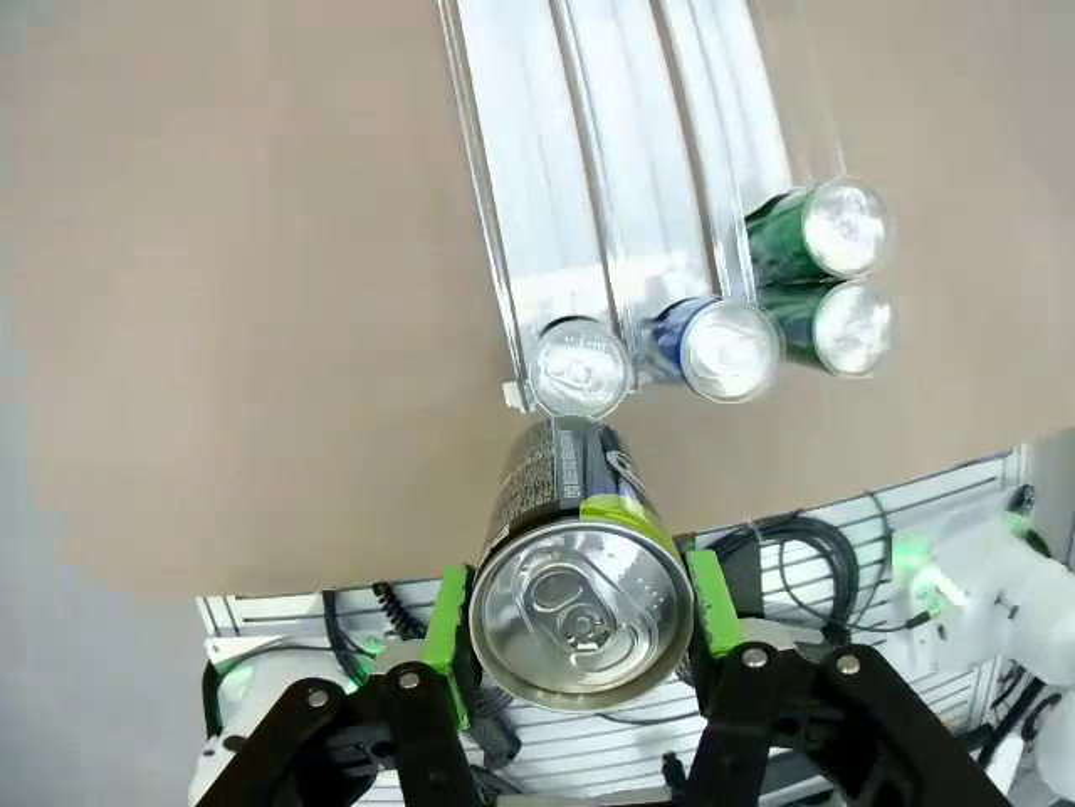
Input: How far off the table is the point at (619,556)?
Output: It's 12.4 inches up.
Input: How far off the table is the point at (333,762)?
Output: Its height is 13.8 inches.
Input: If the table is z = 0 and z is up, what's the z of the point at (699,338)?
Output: Its height is 5.6 inches.
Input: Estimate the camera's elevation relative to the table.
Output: The camera is at 16.9 inches.
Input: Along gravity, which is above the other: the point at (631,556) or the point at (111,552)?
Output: The point at (631,556) is higher.
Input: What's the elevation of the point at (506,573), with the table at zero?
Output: It's 12.4 inches up.
